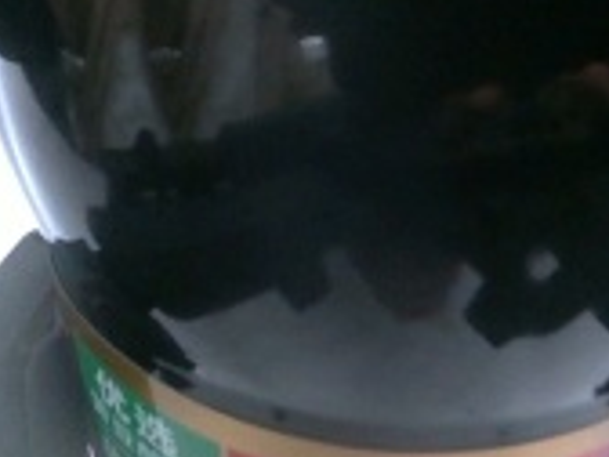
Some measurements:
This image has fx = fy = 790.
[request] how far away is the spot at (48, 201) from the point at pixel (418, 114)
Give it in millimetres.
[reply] Straight line: 32 mm.
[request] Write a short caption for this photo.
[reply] Blurry close-up of a glossy dark container
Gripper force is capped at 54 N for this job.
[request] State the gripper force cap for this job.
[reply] 54 N
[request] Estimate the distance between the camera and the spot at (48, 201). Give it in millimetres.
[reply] Close to 62 mm.
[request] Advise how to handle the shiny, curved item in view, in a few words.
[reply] Grip gently; the surface may be slippery.
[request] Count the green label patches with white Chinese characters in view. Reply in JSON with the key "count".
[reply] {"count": 1}
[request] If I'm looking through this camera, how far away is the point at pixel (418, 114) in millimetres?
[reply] I'd say 47 mm.
